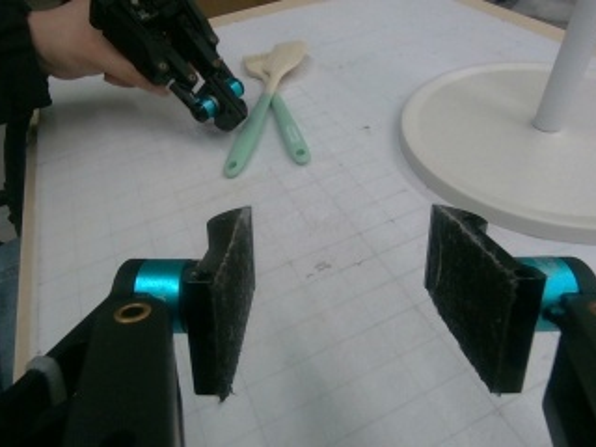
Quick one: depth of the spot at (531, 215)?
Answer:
That's 23.0 cm.
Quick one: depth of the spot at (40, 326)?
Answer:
That's 22.4 cm.
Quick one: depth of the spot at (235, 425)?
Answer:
That's 17.7 cm.
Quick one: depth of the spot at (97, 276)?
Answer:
That's 24.6 cm.
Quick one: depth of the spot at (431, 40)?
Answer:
That's 43.5 cm.
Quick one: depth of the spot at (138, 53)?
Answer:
That's 28.8 cm.
